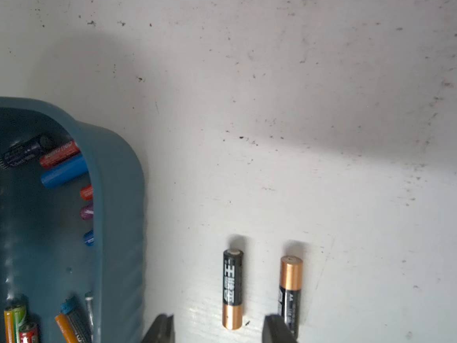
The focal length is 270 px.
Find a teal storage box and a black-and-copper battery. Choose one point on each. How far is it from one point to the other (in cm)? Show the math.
Teal storage box: pixel (15, 225), depth ≈ 23.2 cm
Black-and-copper battery: pixel (233, 254), depth ≈ 17.4 cm
Difference in the image plane ≈ 18.6 cm
Depth difference = 23.2 - 17.4 = 5.8 cm
Straight-line distance = √(difference in the image plane² + depth difference²) = √(18.6² + 5.8²) = 19.5 cm
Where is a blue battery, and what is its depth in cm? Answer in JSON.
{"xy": [70, 169], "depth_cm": 19.8}
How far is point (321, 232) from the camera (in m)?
0.168
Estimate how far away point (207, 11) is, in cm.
17.6
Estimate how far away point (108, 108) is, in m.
0.201
